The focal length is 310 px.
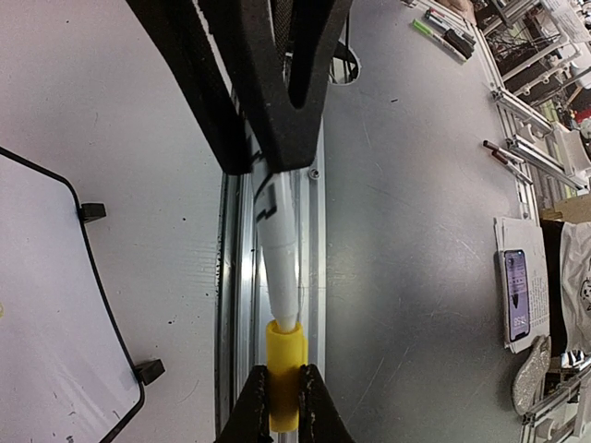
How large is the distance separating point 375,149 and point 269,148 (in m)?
0.346

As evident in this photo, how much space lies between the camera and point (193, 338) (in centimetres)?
27.4

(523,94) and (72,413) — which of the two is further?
(523,94)

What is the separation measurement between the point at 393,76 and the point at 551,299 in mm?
649

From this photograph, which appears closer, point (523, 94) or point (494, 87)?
point (494, 87)

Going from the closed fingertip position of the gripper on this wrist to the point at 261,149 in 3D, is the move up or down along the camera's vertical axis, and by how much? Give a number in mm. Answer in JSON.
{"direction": "up", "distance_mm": 67}

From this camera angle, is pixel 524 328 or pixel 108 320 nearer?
pixel 108 320

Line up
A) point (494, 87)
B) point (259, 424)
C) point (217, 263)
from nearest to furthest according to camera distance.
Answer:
point (259, 424) < point (217, 263) < point (494, 87)

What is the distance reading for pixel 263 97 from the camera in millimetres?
64

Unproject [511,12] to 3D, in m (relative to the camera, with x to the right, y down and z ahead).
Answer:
(1.993, -1.812, 1.898)

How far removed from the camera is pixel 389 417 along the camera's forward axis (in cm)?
30.6

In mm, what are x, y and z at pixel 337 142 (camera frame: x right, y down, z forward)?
(60, -88, 371)

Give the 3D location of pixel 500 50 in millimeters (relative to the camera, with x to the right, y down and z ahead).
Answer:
(1754, -1360, 1927)

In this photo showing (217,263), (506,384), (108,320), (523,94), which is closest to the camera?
(108,320)

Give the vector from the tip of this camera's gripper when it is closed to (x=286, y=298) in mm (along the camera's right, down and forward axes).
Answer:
(-1, -29, -9)

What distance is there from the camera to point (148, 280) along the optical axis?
273 millimetres

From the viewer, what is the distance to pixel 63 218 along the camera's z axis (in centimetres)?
21.7

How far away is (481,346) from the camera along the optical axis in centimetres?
37.3

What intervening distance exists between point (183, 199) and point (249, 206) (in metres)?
0.068

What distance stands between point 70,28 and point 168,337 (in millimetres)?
407

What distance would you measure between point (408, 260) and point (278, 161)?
335 mm

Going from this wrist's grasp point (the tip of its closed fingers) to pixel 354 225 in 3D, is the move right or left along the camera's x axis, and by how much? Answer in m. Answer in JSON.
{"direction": "right", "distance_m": 0.075}

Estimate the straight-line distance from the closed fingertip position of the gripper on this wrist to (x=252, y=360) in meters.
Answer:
0.207

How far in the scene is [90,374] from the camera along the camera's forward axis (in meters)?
0.171

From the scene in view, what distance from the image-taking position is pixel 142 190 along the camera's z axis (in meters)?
0.291

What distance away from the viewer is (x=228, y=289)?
0.973ft

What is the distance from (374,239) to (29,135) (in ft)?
1.360
